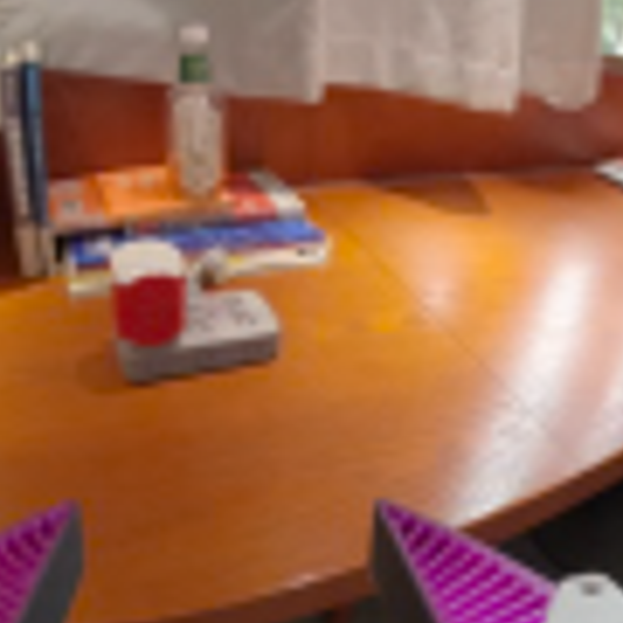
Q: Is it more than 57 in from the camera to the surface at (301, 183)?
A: no
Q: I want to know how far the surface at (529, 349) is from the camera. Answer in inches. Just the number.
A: 22.8
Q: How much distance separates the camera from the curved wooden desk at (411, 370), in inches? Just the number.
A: 21.3
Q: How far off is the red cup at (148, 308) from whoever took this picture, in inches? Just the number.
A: 18.1
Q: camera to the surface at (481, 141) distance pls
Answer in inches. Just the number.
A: 39.1
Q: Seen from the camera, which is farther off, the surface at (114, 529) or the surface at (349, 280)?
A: surface at (349, 280)
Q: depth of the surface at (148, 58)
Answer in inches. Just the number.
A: 27.2
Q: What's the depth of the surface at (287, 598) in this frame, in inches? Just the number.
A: 13.7
